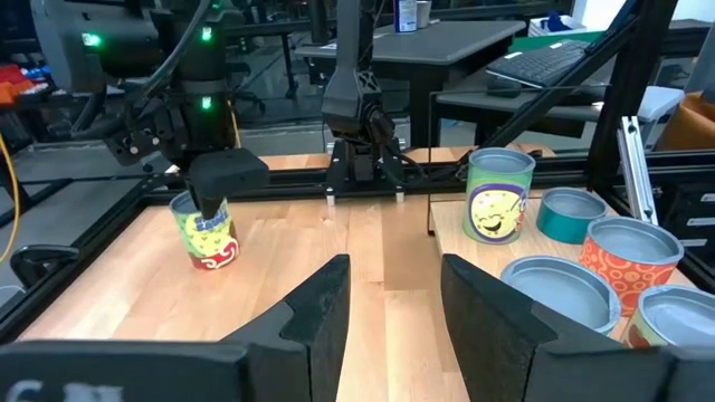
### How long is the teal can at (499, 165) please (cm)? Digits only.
10.1

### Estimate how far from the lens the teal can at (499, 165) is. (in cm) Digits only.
37.9

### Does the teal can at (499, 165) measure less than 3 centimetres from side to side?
Nope

